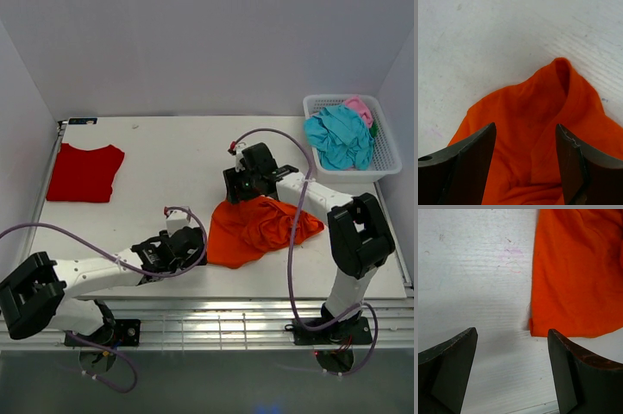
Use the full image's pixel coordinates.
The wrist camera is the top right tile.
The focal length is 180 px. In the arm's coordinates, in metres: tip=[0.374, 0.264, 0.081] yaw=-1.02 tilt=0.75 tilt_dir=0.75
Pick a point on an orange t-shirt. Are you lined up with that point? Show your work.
Orange t-shirt: at (537, 114)
Going straight down, the gripper lands at: (535, 115)
Error right in the picture: about 0.001 m
Error up in the picture: about 0.000 m
Picture right, in the arm's axes = (cos(yaw), sin(yaw)) = (cos(-1.02), sin(-1.02)) = (0.523, -0.852)
Picture up, in the arm's axes = (-sin(yaw), cos(yaw)) = (0.852, 0.523)
Move = error right * picture right + error up * picture up = 0.001 * (0.523, -0.852) + 0.000 * (0.852, 0.523) = (0.001, -0.001) m
Goal = tip + move = (0.374, 0.264) + (0.001, -0.001) = (0.375, 0.263) m
Length of the move = sqrt(0.001^2 + (-0.001)^2) = 0.001 m
Lined up (within 0.02 m)? 0.001 < 0.02, so yes
